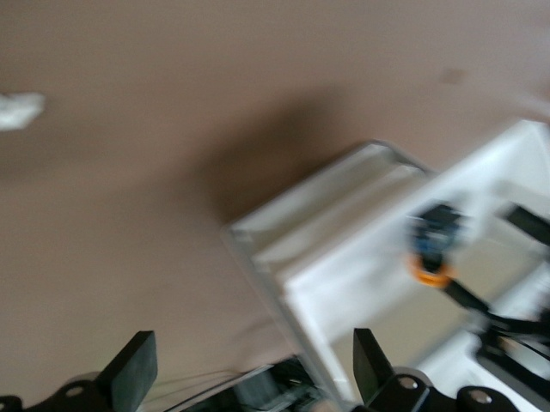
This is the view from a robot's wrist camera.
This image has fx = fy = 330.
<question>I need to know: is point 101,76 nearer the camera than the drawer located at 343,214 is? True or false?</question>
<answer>true</answer>
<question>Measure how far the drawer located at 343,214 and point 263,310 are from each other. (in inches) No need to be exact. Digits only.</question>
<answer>12</answer>
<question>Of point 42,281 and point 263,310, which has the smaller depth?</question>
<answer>point 42,281</answer>
